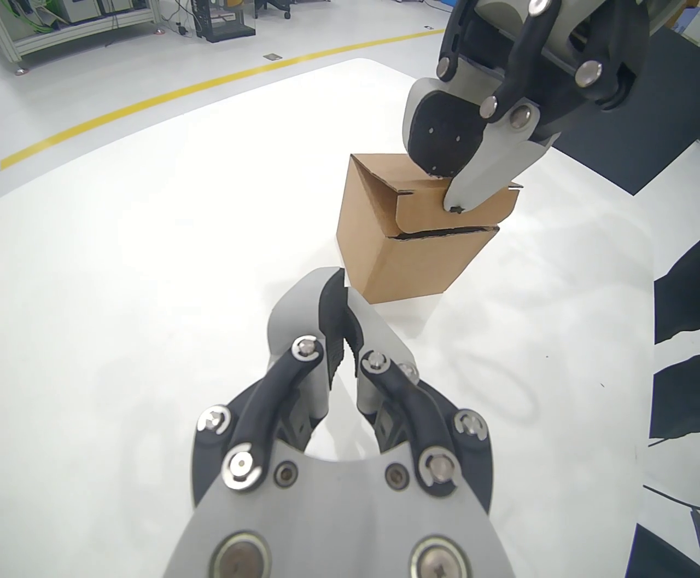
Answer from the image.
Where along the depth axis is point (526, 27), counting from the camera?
81 millimetres
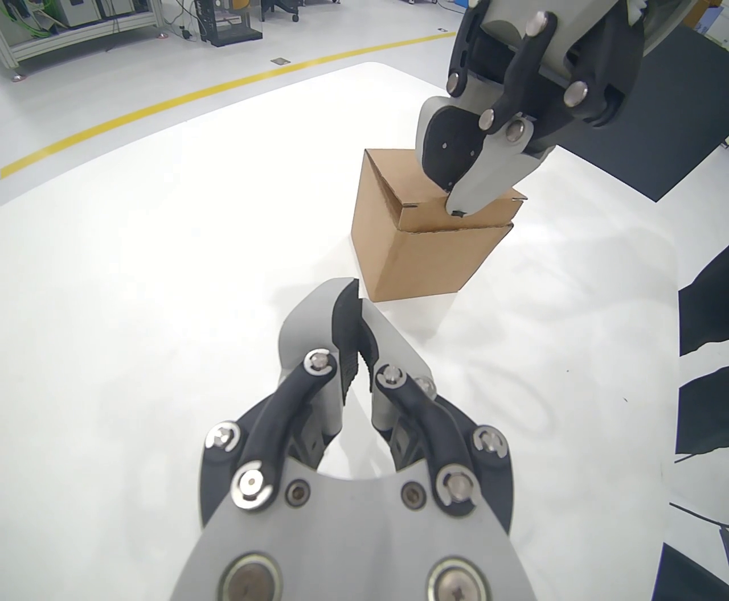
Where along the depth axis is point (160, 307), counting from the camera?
203 millimetres
